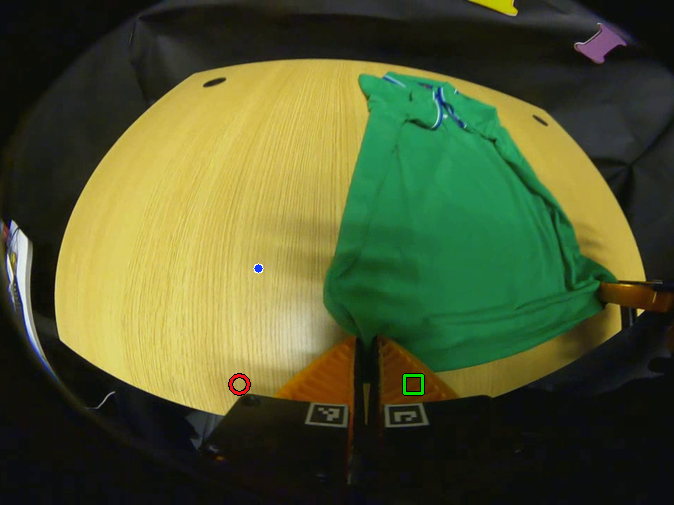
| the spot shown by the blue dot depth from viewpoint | 16.8cm. |
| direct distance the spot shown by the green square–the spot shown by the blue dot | 13.9cm. |
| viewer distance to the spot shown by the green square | 7.9cm. |
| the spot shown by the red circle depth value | 13.6cm. |
